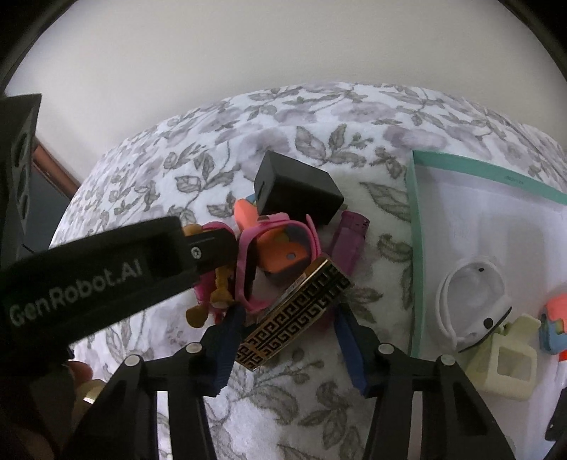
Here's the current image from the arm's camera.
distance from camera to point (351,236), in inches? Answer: 5 in
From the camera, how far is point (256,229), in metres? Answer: 0.12 m
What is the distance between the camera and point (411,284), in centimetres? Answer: 12 cm
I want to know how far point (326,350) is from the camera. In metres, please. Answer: 0.12 m
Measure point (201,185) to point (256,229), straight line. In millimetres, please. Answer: 138 mm
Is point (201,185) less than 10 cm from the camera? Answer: Nope
